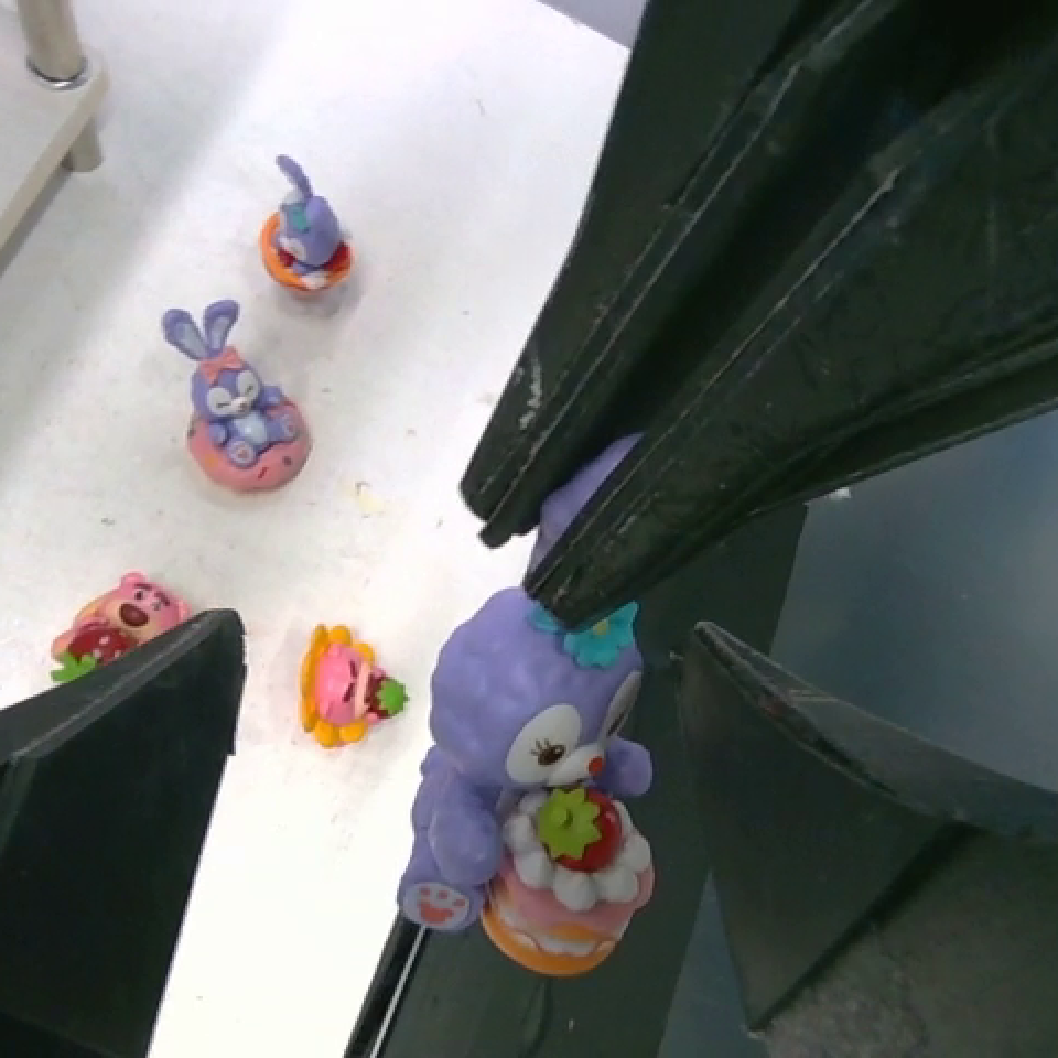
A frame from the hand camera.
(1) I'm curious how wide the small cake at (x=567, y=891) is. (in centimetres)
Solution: Something like 2.3 centimetres.
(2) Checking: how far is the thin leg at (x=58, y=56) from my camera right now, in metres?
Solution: Depth: 0.429 metres.
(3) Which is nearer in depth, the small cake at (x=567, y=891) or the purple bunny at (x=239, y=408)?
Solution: The closer one is the small cake.
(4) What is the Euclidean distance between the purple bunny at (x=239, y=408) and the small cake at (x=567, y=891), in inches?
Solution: About 14.3 inches, straight-line.
